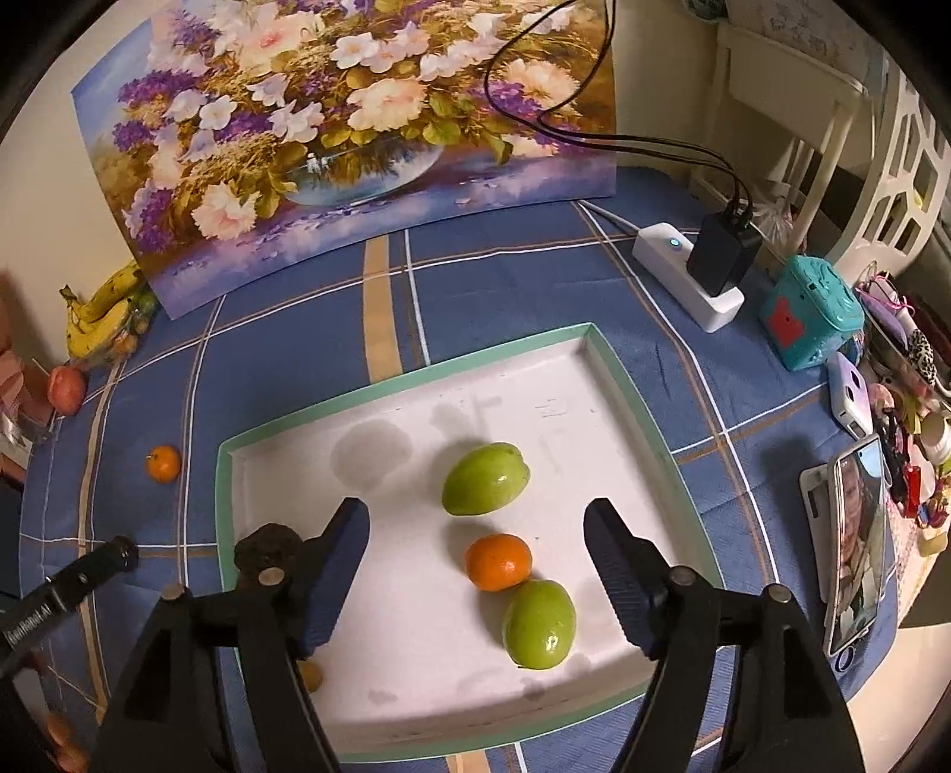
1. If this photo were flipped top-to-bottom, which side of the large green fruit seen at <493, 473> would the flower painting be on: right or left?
left
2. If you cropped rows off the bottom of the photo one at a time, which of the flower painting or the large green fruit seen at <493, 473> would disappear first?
the large green fruit
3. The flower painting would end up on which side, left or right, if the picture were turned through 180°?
right
